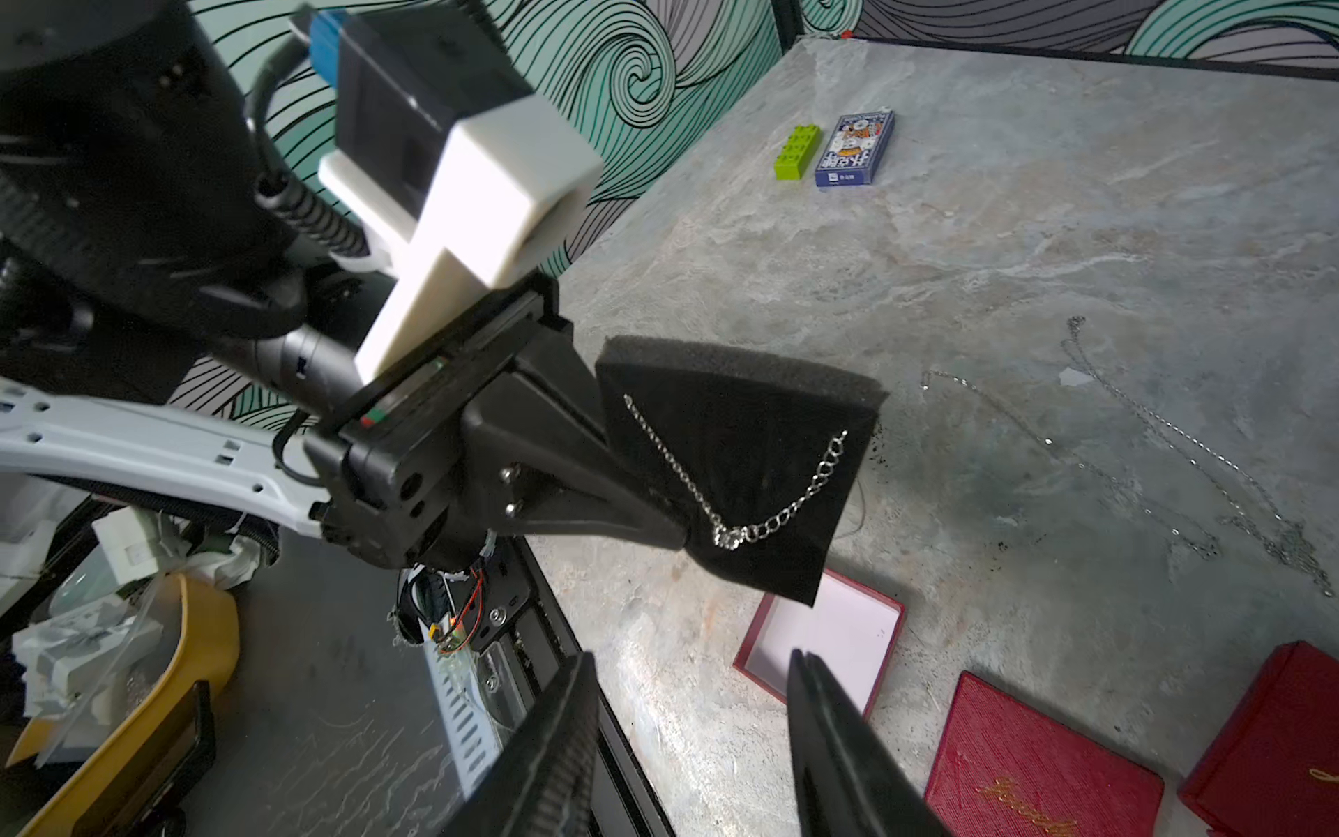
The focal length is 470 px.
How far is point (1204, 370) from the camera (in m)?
0.307
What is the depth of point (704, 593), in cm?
36.3
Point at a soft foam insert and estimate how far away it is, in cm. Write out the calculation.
Pixel: (760, 434)
Opposite edges: (605, 421), (849, 494)
Size in the image = √((849 - 605)² + (494 - 421)²) = 255 px
Physical size ≈ 7.6 cm
Distance from the camera = focal length · physical size / size in the image = 470 · 7.6 / 255 = 14.0 cm
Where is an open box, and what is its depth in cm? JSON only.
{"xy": [840, 630], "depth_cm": 31.6}
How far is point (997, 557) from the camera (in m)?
0.302
